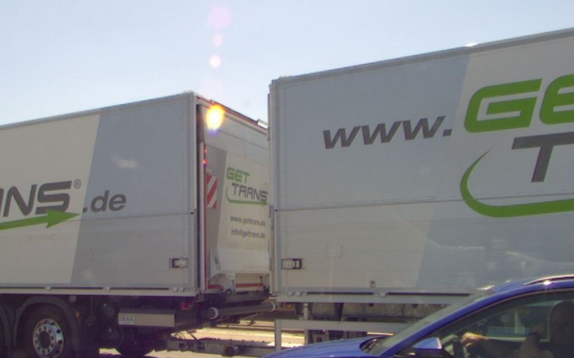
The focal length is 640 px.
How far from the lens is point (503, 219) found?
666cm

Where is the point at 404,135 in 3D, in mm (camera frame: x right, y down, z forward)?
(1187, -411, 7057)

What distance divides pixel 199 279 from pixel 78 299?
2.18m

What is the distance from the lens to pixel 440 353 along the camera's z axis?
11.6 feet

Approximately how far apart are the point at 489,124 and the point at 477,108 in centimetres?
19

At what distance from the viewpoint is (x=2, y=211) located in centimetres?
909

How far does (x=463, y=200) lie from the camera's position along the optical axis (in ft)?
22.2

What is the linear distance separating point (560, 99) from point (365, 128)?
1819 millimetres

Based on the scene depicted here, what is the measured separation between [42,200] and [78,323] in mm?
1834

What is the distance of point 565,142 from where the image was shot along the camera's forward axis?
649 cm

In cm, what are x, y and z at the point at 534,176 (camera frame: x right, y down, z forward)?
(229, 0, 655)

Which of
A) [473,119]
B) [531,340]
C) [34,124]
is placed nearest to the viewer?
[531,340]

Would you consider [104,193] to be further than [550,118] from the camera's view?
Yes

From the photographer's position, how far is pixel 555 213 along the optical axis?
254 inches

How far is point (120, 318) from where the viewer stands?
8446 millimetres

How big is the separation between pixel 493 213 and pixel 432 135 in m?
0.97

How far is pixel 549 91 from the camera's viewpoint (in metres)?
6.62

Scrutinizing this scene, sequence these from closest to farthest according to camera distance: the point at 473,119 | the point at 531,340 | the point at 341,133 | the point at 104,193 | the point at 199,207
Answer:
the point at 531,340 < the point at 473,119 < the point at 341,133 < the point at 199,207 < the point at 104,193

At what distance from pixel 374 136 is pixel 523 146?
1443 millimetres

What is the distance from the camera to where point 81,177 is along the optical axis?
28.6 ft

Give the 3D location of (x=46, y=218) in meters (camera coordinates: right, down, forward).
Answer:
(-3.50, 0.52, 8.88)

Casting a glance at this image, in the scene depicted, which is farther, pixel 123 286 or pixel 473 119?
pixel 123 286

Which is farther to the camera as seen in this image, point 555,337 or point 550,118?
point 550,118
